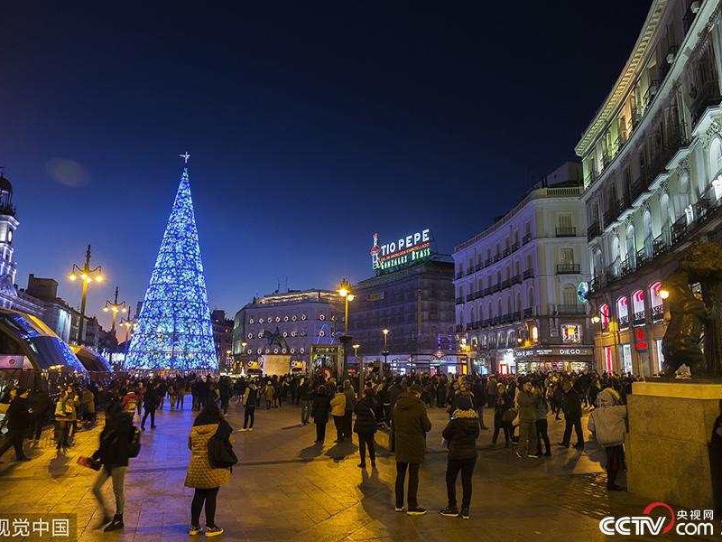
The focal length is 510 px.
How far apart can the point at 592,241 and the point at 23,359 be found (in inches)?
1345

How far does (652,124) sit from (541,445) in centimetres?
2263

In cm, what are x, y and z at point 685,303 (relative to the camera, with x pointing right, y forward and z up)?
(457, 708, -46)

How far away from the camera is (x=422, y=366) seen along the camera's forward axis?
5901 cm

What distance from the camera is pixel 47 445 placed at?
13451 millimetres

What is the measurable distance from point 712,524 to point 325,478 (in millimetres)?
5781

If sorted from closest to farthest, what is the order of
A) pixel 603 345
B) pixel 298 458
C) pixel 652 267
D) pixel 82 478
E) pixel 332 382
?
pixel 82 478, pixel 298 458, pixel 332 382, pixel 652 267, pixel 603 345

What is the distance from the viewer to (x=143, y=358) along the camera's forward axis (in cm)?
3579

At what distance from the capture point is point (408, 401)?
7.09 meters

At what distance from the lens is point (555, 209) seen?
43072mm

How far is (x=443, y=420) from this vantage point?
60.4 feet

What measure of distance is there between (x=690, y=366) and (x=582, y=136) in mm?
35574

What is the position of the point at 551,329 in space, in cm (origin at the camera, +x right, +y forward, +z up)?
(1560, 4118, -475)

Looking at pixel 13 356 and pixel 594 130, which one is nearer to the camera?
pixel 13 356

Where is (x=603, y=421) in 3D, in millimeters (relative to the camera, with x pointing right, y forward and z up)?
(3671, 7626, -2275)

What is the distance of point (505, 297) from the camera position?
160 feet

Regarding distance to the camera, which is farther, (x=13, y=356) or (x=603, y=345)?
(x=603, y=345)

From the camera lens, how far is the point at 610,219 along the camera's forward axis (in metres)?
32.2

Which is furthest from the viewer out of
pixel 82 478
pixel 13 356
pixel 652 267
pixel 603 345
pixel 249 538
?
pixel 603 345

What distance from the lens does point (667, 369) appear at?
7194mm

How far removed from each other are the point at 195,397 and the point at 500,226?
36.0 m

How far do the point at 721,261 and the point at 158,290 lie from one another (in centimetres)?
3513

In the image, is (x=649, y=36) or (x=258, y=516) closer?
(x=258, y=516)
